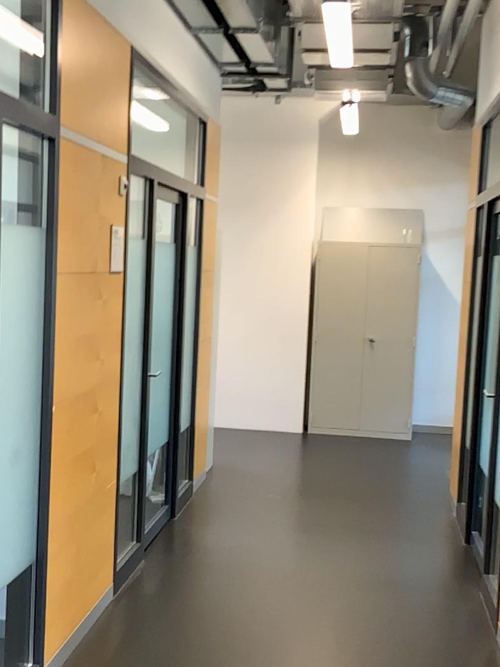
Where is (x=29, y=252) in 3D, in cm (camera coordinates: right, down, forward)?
(-79, -29, 357)

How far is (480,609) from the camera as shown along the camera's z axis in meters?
4.88

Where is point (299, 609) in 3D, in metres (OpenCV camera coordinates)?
(0.23, 1.30, 4.78)

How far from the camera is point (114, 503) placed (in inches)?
191

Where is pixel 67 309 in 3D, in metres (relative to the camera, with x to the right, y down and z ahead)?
(-0.74, -0.10, 4.06)

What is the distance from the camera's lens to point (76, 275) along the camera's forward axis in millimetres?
4147

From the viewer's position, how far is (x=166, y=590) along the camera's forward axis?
16.3 feet

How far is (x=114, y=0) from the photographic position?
14.2ft

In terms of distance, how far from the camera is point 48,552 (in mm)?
3816

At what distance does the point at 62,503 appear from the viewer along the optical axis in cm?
410

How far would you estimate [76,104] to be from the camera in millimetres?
4119

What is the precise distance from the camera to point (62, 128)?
4.03 m
